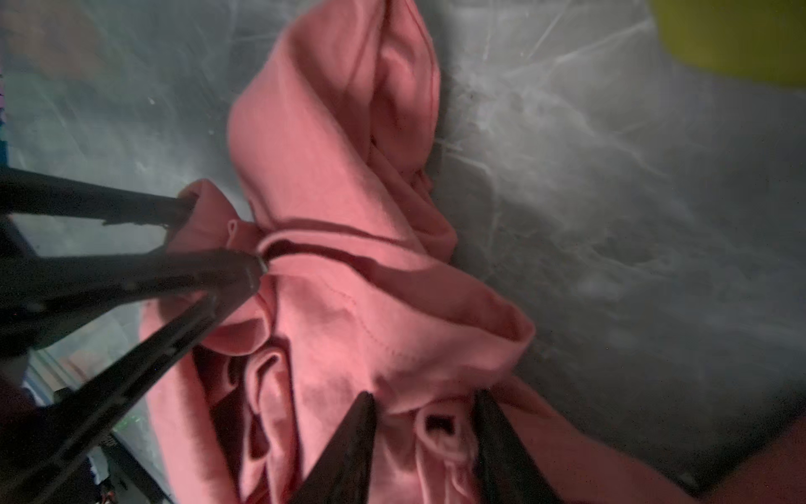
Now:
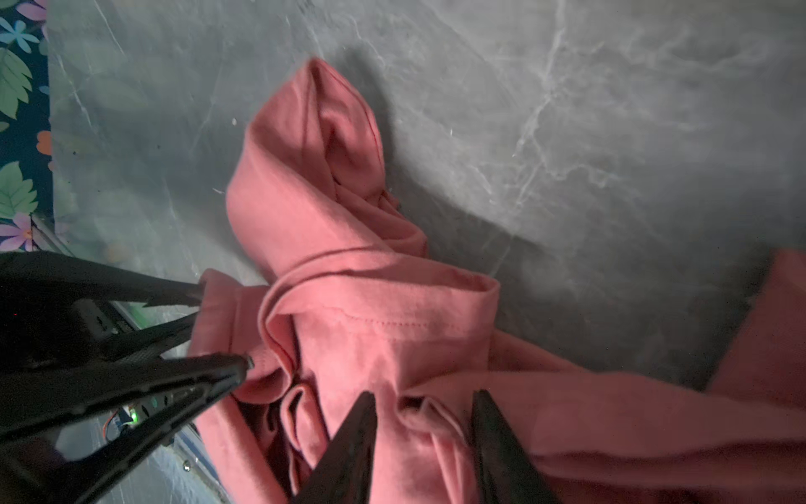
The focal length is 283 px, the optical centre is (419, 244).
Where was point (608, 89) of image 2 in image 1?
[543, 270]
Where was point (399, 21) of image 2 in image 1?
hidden
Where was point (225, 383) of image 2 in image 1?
moved
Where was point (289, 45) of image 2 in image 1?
hidden
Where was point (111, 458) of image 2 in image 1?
moved
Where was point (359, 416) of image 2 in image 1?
on the gripper
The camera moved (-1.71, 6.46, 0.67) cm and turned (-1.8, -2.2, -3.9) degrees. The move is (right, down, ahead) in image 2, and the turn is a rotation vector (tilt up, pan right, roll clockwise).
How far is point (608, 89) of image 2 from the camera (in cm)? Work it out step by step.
In image 1: (543, 270)
Lens distortion: small, but non-square pixels can throw off triangulation
Depth by eye ~ 10.6 cm
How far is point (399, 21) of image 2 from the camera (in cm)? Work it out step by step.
In image 1: hidden, so can't triangulate
Depth by eye ~ 13.9 cm
